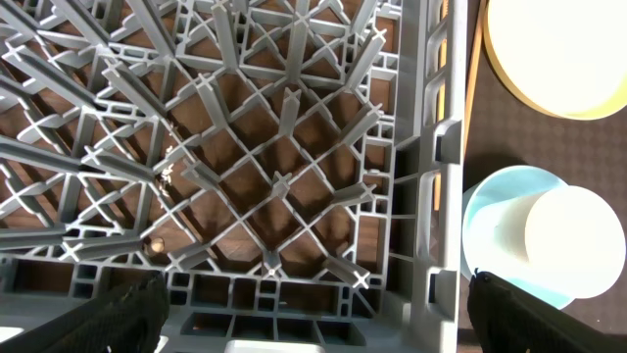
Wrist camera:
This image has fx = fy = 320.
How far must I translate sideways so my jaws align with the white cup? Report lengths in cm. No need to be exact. 16 centimetres to the right
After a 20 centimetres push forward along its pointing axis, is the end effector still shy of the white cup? no
